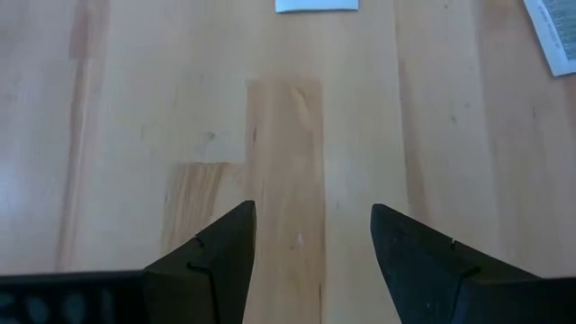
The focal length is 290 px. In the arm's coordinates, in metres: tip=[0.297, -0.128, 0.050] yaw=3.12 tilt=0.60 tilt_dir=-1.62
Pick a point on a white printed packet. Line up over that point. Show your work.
White printed packet: at (556, 21)
Where the gripper would land: (308, 222)
Error right in the image ~ 0.143 m
Error up in the image ~ 0.112 m
Image right, in the arm's axes = (cos(yaw), sin(yaw)) = (cos(3.12), sin(3.12)) = (-1.000, 0.022)
Image up, in the arm's axes = (-sin(yaw), cos(yaw)) = (-0.022, -1.000)
Move = error right * image right + error up * image up = 0.143 * (-1.000, 0.022) + 0.112 * (-0.022, -1.000) = (-0.145, -0.109) m
Target = tip + move = (0.297, -0.128) + (-0.145, -0.109) = (0.152, -0.237) m
Length of the move = sqrt((-0.145)**2 + (-0.109)**2) = 0.181 m
Lined up before moving (within 0.02 m)? 0.181 >= 0.02, so no
